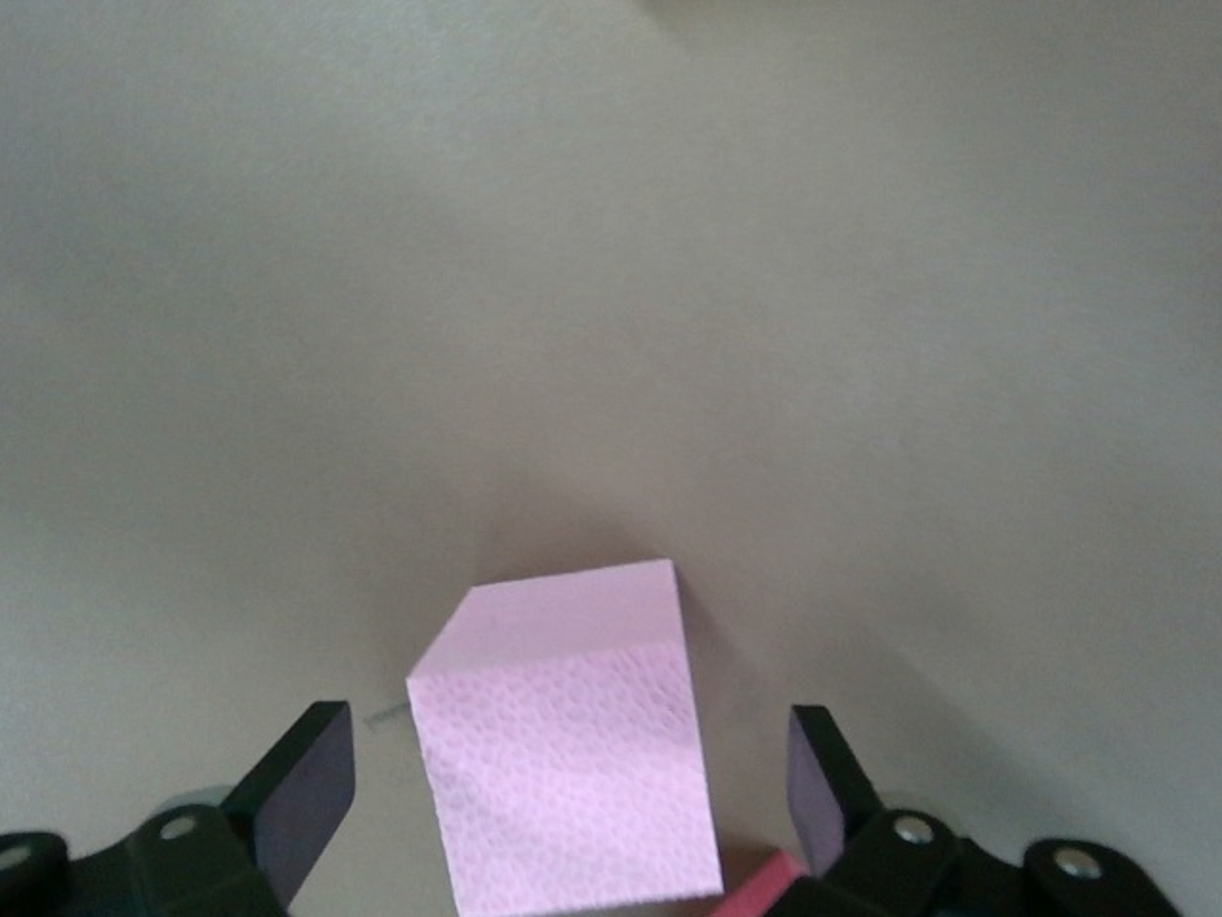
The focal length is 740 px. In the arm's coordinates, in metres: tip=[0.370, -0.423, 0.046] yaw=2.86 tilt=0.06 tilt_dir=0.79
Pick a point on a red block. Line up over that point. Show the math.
Red block: pixel (764, 891)
Where the gripper would land: (570, 746)
Gap right in the image ≈ 0.052 m
Gap up in the image ≈ -0.075 m
Image right, in the arm's axes = (cos(yaw), sin(yaw)) = (cos(2.86), sin(2.86)) = (-0.961, 0.278)
Image up, in the arm's axes = (-sin(yaw), cos(yaw)) = (-0.278, -0.961)
Move = gap right × image right + gap up × image up = 0.052 × (-0.961, 0.278) + (-0.075) × (-0.278, -0.961) = (-0.029, 0.087) m
Target = tip + move = (0.370, -0.423) + (-0.029, 0.087) = (0.341, -0.336) m
Length of the move = √((-0.029)² + 0.087²) = 0.092 m
Lined up before moving (within 0.02 m)? 0.092 ≥ 0.02, so no
